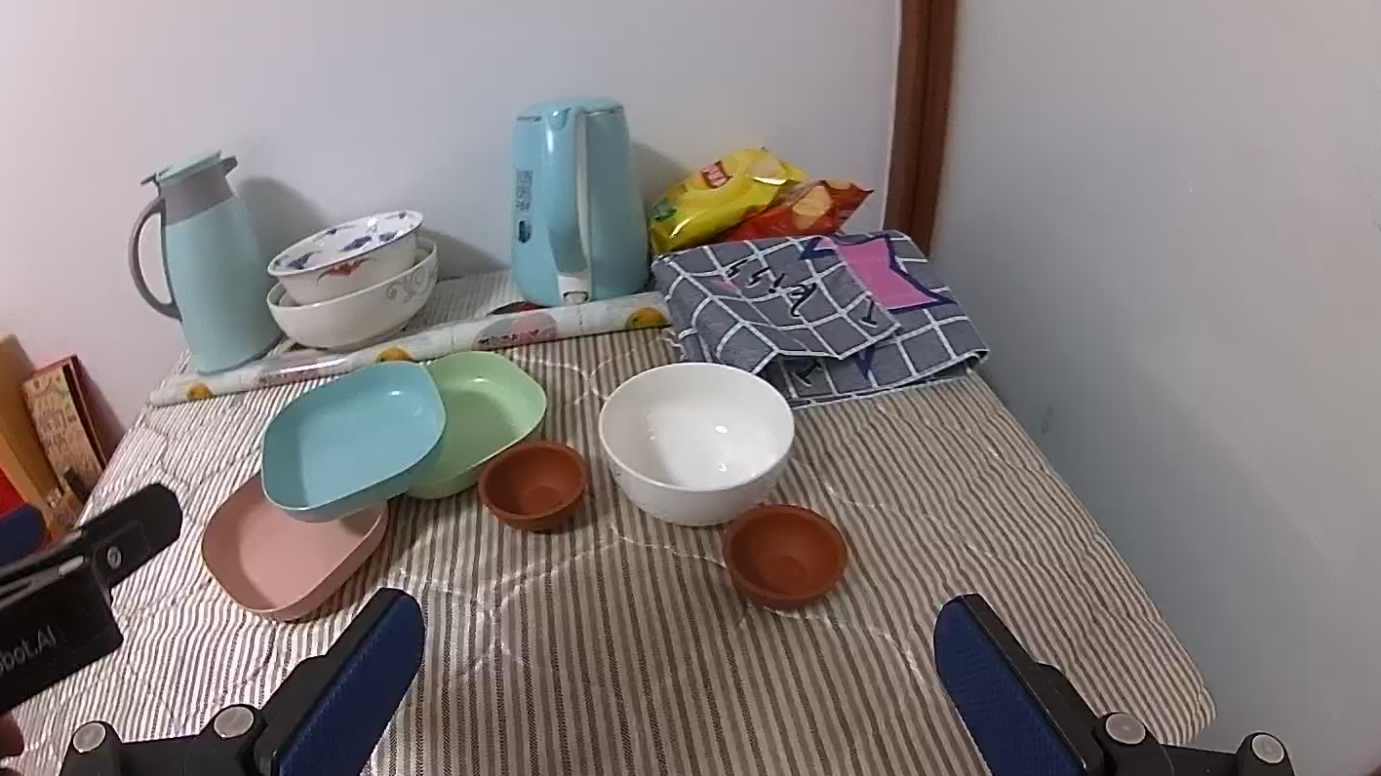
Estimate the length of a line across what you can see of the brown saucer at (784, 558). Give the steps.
Real size ≈ 7.1 cm
Opposite edges: (724, 557), (847, 557)
Size in the image = 847 − 724 = 123 px
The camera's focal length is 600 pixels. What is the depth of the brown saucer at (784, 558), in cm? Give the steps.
Depth = focal length × real size / size in the image = 600 × 7.1 / 123 = 34.6 cm
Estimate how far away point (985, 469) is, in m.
0.42
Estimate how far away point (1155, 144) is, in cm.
34.2
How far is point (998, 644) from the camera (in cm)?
8.6
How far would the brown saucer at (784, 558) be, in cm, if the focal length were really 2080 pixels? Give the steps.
Depth = focal length × real size / size in the image = 2080 × 7.1 / 123 = 120.1 cm
